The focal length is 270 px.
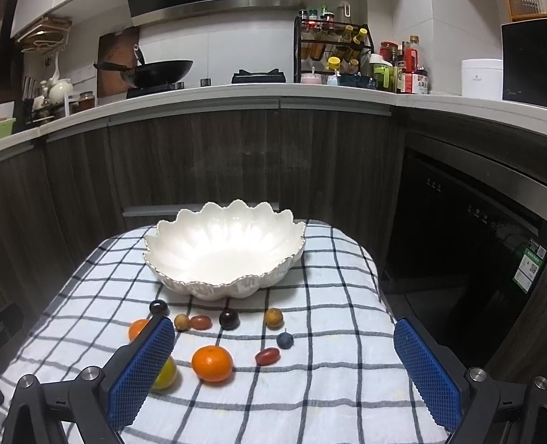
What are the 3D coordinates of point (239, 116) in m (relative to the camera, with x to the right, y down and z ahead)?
(-0.106, -0.321, 0.767)

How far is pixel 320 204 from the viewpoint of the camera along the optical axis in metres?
0.888

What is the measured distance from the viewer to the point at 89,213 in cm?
89.2

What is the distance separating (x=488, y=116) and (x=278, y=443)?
57.9 centimetres

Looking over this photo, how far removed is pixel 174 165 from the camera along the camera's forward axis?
828mm

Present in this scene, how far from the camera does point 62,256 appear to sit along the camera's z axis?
92.8cm

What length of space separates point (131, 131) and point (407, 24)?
1.175 metres

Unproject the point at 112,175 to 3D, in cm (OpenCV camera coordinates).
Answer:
(-58.2, -17.3, 83.3)

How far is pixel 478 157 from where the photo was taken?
1.351 feet

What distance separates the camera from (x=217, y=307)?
0.380 m

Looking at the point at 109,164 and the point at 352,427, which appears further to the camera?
the point at 109,164

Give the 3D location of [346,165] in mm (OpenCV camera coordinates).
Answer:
(232, -183, 831)

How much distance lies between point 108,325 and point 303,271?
337 mm

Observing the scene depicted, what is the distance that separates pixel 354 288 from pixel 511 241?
0.305m

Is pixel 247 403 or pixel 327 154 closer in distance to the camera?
pixel 247 403

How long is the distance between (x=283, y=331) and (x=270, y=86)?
2.149 feet

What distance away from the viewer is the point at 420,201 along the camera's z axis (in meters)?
0.681

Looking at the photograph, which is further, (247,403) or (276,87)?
(276,87)

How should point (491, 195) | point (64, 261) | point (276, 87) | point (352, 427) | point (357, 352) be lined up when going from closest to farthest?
1. point (352, 427)
2. point (357, 352)
3. point (491, 195)
4. point (276, 87)
5. point (64, 261)

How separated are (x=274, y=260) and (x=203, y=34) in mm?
1246

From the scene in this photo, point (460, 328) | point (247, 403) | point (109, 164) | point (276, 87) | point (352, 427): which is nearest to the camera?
point (352, 427)

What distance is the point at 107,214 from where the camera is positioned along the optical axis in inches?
35.26

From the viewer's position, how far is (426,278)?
0.648m
